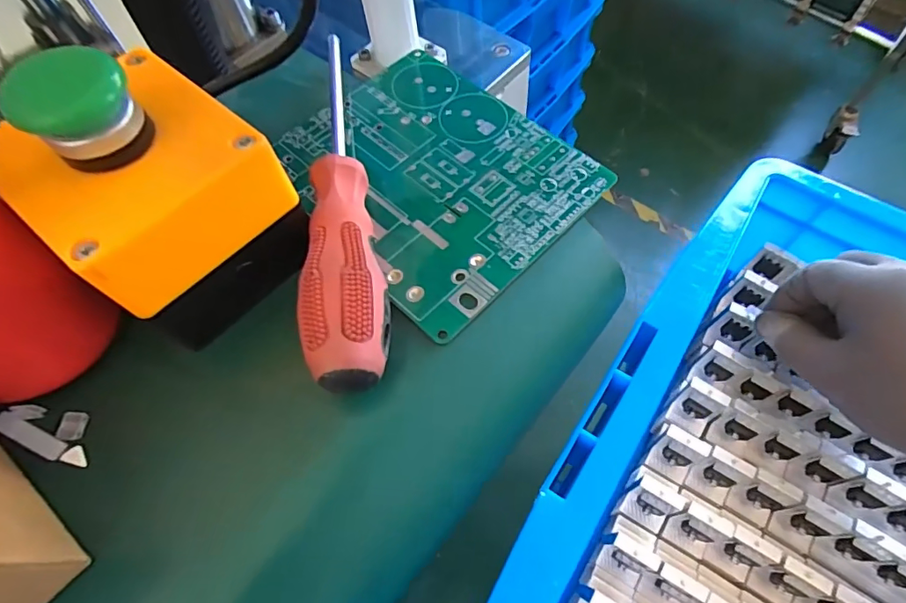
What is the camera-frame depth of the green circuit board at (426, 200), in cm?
24.1
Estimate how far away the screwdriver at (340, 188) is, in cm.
21.2
